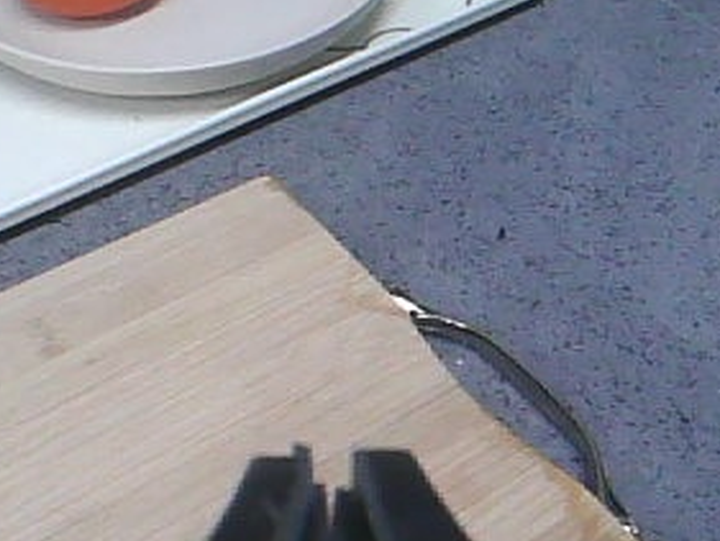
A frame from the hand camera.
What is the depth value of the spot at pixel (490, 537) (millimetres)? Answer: 335 millimetres.
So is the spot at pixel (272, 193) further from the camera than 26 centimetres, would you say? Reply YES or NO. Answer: YES
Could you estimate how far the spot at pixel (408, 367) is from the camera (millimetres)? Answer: Somewhere near 375 millimetres.
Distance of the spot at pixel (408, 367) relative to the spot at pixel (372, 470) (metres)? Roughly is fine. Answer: Roughly 0.26 metres.
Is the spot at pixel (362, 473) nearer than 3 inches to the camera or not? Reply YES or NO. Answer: NO
